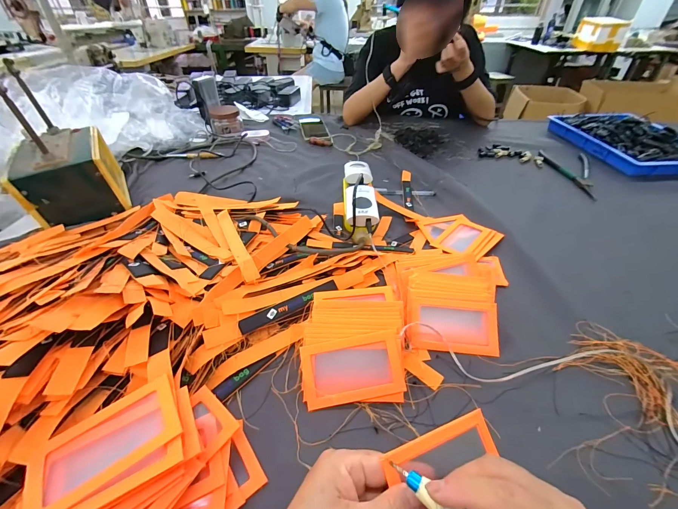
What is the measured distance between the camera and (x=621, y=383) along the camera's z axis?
1.077 ft

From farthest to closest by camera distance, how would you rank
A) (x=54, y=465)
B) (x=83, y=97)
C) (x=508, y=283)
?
(x=83, y=97)
(x=508, y=283)
(x=54, y=465)

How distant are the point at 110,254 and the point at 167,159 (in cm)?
45.4

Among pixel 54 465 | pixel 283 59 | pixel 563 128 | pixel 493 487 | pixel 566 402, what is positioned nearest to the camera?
pixel 493 487

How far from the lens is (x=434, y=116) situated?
996mm

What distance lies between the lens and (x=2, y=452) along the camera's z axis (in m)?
0.24

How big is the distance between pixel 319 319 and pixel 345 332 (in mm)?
35

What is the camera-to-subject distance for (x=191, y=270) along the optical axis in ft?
1.33

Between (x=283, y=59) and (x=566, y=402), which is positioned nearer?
(x=566, y=402)

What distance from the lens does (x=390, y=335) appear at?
1.079 feet

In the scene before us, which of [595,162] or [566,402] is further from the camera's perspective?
[595,162]

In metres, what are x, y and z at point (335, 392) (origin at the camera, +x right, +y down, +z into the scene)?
(-0.004, 0.145, 0.315)

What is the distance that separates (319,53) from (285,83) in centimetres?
112.1

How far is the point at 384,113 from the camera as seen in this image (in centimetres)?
99.4

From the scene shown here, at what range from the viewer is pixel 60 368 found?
262mm

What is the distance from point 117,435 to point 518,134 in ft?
3.64

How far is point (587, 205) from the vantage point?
604mm

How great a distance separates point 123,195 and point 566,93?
2.85 metres

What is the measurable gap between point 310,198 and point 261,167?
202 mm

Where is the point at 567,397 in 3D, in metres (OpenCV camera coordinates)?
(0.247, 0.155, 0.322)

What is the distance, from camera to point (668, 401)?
0.31 metres

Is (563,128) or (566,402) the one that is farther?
(563,128)

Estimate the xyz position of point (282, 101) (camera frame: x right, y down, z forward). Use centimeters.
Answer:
(-20.6, -56.0, 109.6)
